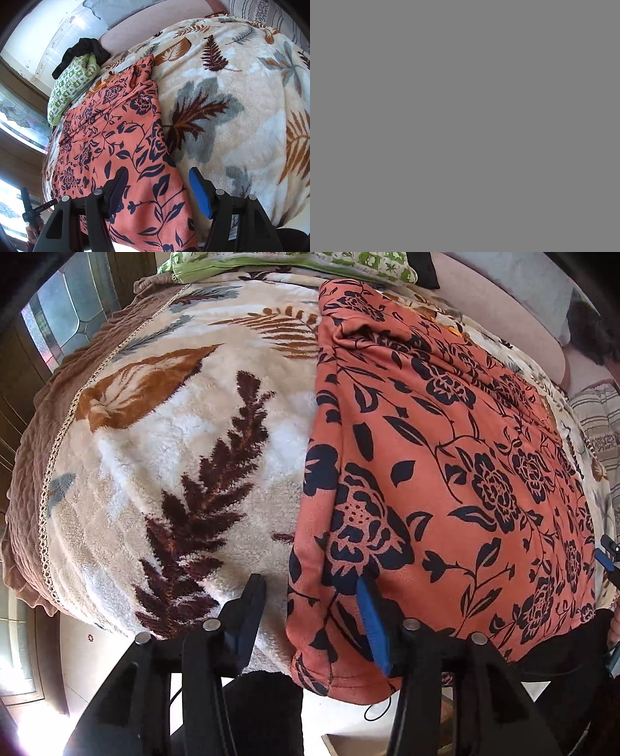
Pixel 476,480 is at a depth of 15 cm.
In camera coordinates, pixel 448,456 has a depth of 15 cm.
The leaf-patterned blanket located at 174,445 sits 13 cm from the camera.
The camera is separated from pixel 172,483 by 12 cm.
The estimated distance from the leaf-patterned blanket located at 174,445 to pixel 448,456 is 19 cm.
